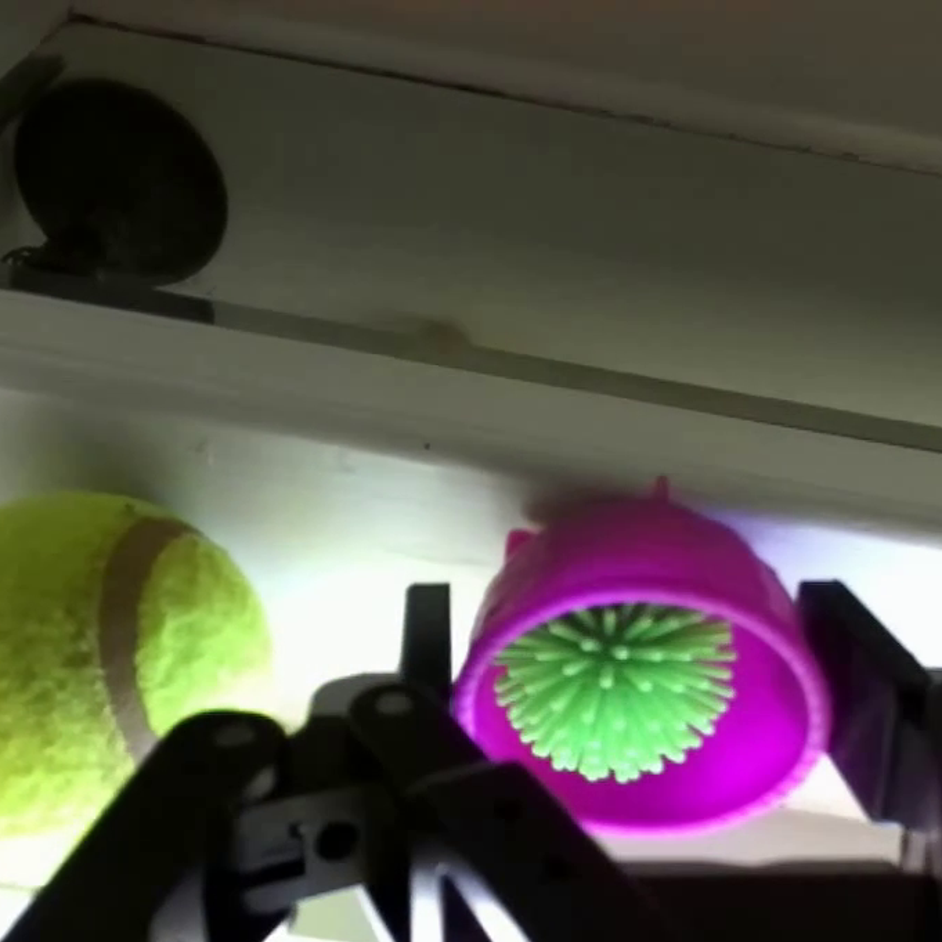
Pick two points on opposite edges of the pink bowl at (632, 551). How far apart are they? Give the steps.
True size ≈ 5.6 cm
Edges: (504, 566), (801, 780)
Apparent size = √((801 − 504)² + (780 − 566)²) = 366 px
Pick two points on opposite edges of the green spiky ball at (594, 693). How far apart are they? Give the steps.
True size ≈ 3.8 cm
Edges: (495, 693), (733, 693)
Apparent size = 733 − 495 = 238 px
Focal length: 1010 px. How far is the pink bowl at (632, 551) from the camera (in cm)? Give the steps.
Distance = focal length × true size ÷ apparent size = 1010 × 5.6 ÷ 366 = 15.5 cm
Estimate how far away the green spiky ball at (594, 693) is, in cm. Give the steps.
Distance = focal length × true size ÷ apparent size = 1010 × 3.8 ÷ 238 = 16.1 cm
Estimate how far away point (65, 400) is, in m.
0.171
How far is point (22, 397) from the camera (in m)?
0.171
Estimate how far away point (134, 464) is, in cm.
17.8
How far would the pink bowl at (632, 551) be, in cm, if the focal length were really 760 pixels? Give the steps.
Distance = focal length × true size ÷ apparent size = 760 × 5.6 ÷ 366 = 11.6 cm
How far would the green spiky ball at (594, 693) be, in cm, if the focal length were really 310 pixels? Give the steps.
Distance = focal length × true size ÷ apparent size = 310 × 3.8 ÷ 238 = 4.9 cm
